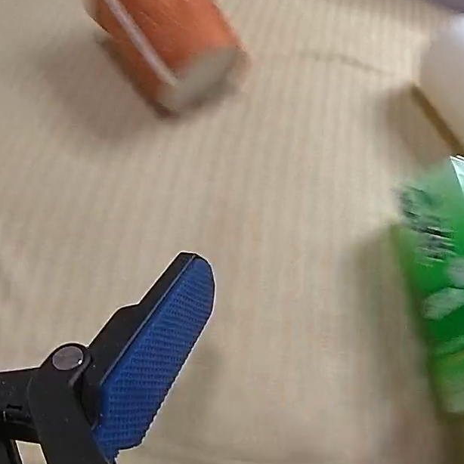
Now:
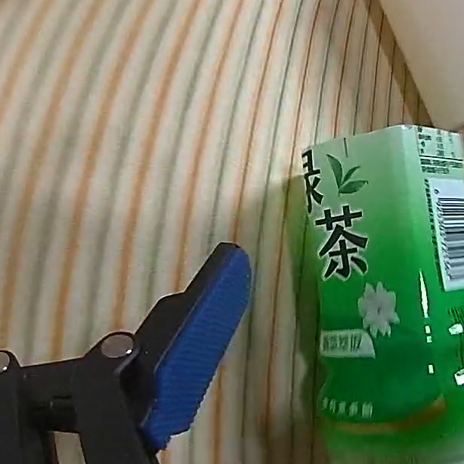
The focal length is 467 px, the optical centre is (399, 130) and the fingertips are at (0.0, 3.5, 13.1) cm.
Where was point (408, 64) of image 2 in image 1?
[454, 134]
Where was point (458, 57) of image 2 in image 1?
out of view
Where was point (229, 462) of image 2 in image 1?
[371, 419]
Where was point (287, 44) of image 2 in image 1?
[370, 138]
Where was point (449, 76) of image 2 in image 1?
out of view
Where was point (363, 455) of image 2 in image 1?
out of view
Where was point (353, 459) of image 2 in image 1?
[458, 387]
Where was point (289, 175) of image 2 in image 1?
[391, 222]
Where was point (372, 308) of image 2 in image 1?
[455, 272]
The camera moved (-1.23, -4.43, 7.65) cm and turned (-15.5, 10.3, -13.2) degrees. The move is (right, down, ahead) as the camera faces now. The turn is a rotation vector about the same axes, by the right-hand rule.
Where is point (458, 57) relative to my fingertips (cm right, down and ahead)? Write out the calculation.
In image 1: out of view, so can't triangulate
Depth by eye ≈ 20.0 cm
Right of the camera = (x − centre x) × depth / focal length = (458 − 399) × 20.0 / 467 = 2.5 cm
Down from the camera = (y − centre y) × depth / focal length = (57 − 130) × 20.0 / 467 = -3.1 cm
From the fingertips = (right, down, depth) − fingertips = (2.5, -3.1, 20.0) − (0.0, 3.5, 13.1) = (2.5, -6.6, 6.9) cm
Would the fingertips close on that exact spot? no
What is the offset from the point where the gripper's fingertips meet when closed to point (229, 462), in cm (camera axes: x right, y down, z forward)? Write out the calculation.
In image 1: (371, 419)
Lens distortion: too large to triangulate
Depth by eye ≈ 12.0 cm
Right of the camera ≈ -5.7 cm
Down from the camera ≈ 11.2 cm
From the fingertips = (right, down, depth) − fingertips = (-5.7, 11.2, 12.0) − (0.0, 3.5, 13.1) = (-5.7, 7.7, -1.1) cm
Would the fingertips close on that exact spot? no
